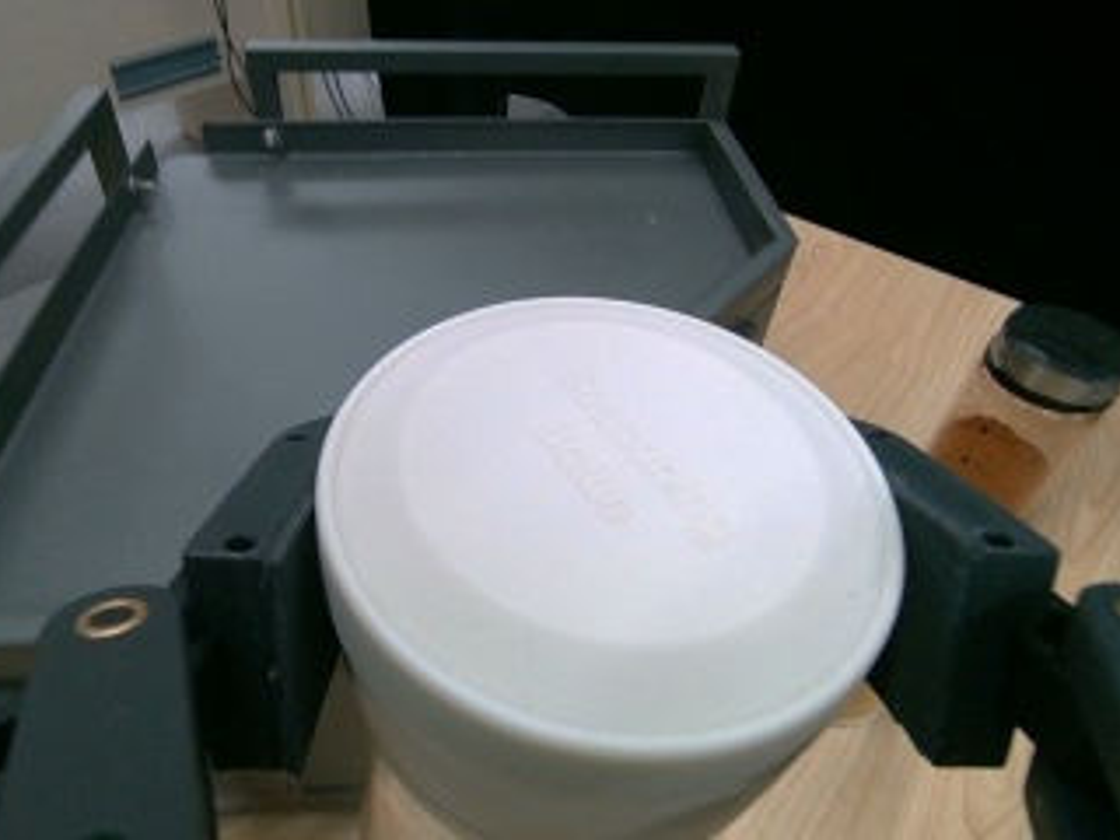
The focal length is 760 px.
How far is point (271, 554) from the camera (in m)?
0.067
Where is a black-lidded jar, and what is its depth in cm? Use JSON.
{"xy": [1055, 369], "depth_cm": 32.8}
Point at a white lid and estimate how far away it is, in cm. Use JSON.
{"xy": [607, 519], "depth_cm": 6.2}
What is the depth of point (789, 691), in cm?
5.3
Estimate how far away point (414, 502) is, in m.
0.062
